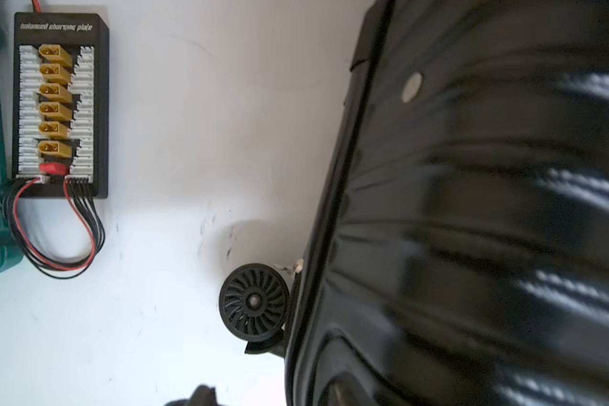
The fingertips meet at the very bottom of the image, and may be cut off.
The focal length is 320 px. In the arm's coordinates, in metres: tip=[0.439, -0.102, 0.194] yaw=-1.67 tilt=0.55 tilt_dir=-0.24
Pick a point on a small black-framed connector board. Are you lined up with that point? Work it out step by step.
Small black-framed connector board: pixel (60, 41)
Spot straight below the gripper: (259, 313)
Gap right in the picture ≈ -0.155 m
Gap up in the picture ≈ 0.195 m
Picture right, in the arm's axes = (cos(yaw), sin(yaw)) = (cos(-1.67), sin(-1.67)) = (-0.099, -0.995)
Picture up, in the arm's axes = (-sin(yaw), cos(yaw)) = (0.995, -0.099)
Move = gap right × picture right + gap up × picture up = -0.155 × (-0.099, -0.995) + 0.195 × (0.995, -0.099) = (0.209, 0.135) m
New position = tip + move = (0.439, -0.102) + (0.209, 0.135) = (0.648, 0.033) m
Length of the move = √(0.209² + 0.135²) = 0.249 m
Lined up (within 0.02 m)? 0.249 ≥ 0.02, so no
